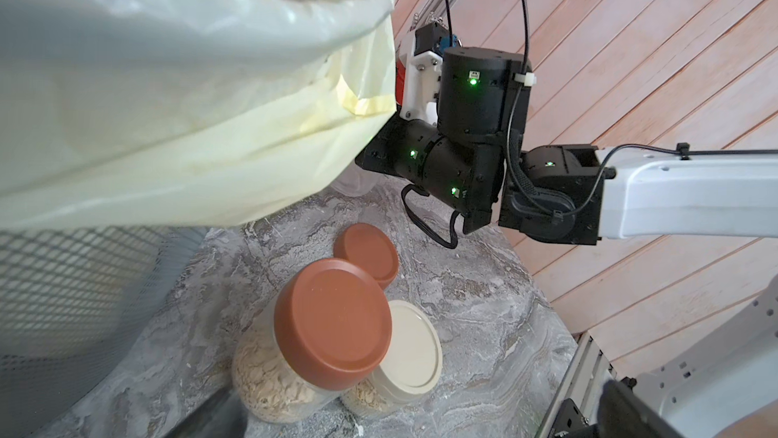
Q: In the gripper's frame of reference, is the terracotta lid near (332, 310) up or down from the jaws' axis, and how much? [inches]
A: down 3.2 inches
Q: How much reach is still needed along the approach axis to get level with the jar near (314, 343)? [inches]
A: ~3.7 inches
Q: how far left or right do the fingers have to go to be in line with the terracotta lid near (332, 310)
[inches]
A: left 2.4 inches
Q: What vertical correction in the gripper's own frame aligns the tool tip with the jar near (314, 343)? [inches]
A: down 3.3 inches
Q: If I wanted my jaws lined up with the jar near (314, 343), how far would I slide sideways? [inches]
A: left 2.6 inches
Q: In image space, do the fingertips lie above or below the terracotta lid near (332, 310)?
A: below
